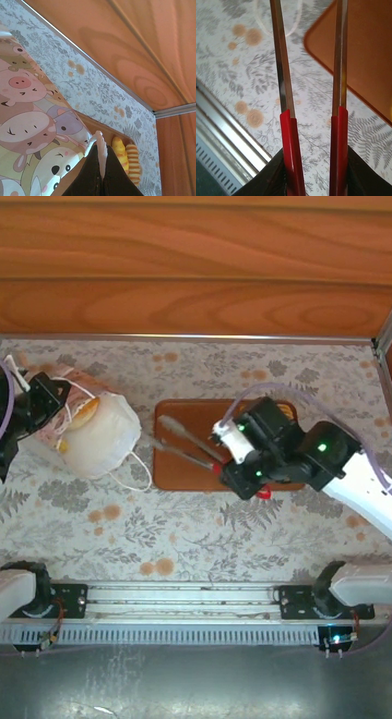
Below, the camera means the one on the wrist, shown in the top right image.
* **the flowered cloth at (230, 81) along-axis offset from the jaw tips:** 27 cm.
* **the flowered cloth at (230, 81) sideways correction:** Left by 19 cm.
